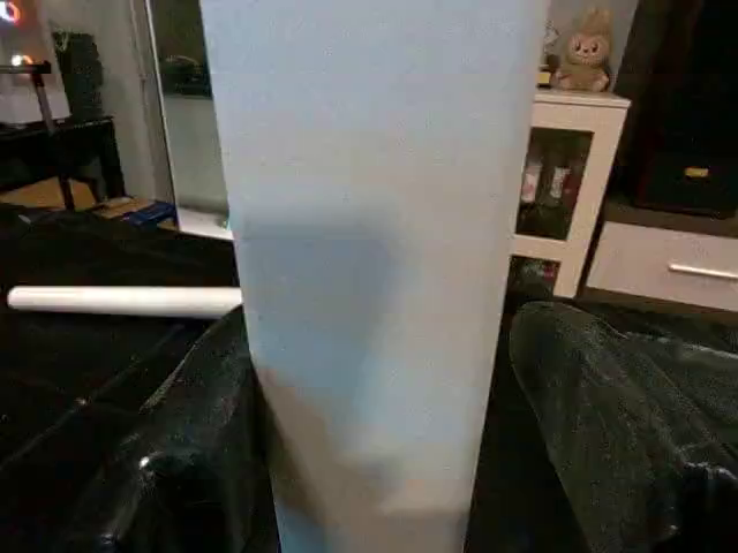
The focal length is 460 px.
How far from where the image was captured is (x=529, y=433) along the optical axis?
13.97 inches

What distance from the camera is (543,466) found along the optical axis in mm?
327

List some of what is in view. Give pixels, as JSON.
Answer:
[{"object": "upright tabletop", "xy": [369, 174]}]

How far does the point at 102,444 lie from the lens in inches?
12.67

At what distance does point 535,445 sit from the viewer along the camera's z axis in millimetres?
344

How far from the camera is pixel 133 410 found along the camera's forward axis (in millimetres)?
353
